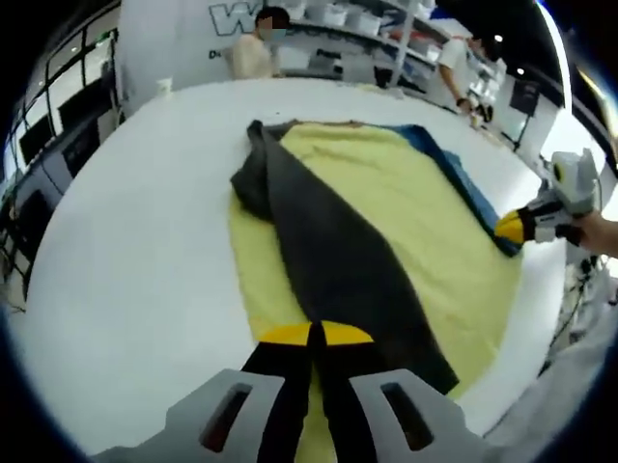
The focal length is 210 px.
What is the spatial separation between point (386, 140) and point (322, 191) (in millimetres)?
217

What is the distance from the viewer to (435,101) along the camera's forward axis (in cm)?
114.0

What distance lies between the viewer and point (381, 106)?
0.554 metres

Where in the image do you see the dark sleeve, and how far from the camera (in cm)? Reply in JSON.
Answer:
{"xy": [328, 261], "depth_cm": 14.9}

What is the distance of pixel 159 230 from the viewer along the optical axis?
0.515ft

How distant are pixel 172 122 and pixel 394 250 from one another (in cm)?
48.7

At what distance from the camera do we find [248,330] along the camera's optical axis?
119 millimetres

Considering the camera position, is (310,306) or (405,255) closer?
(310,306)

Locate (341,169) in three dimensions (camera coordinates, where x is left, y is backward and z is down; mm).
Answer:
(-33, -241, -76)

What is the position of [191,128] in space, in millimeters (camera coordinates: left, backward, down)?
(230, -302, -194)

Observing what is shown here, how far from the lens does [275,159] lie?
203 mm

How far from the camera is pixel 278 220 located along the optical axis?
169mm

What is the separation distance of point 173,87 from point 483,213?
8.916 feet

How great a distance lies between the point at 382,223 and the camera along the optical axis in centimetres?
19.2

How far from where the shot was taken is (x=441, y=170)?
11.80 inches

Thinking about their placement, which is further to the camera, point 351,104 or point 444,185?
point 351,104

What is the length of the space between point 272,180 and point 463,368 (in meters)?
0.241

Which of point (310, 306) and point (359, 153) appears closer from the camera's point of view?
point (310, 306)
